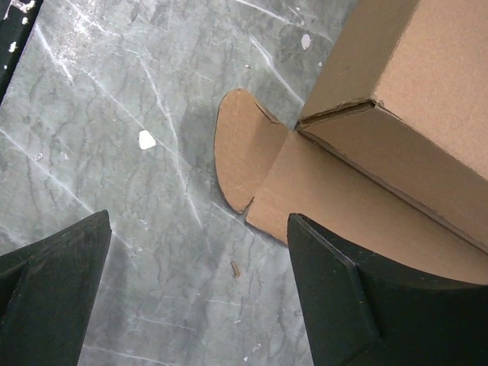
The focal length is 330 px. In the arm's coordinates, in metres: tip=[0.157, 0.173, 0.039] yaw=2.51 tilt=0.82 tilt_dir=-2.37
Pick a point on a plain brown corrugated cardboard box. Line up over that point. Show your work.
Plain brown corrugated cardboard box: pixel (415, 110)
Going straight down, the gripper lands at: (189, 210)
Gap right in the image ≈ 0.079 m
Gap up in the image ≈ 0.048 m
Image right, in the arm's axes = (cos(yaw), sin(yaw)) = (cos(2.51), sin(2.51)) = (-0.807, 0.590)
Image up, in the arm's axes = (-sin(yaw), cos(yaw)) = (-0.590, -0.807)
Move = gap right × image right + gap up × image up = 0.079 × (-0.807, 0.590) + 0.048 × (-0.590, -0.807) = (-0.092, 0.008) m
Target = tip + move = (0.157, 0.173) + (-0.092, 0.008) = (0.065, 0.181) m
Distance to move = √((-0.092)² + 0.008²) = 0.092 m
Lined up to begin with (within 0.02 m)? 0.092 ≥ 0.02, so no
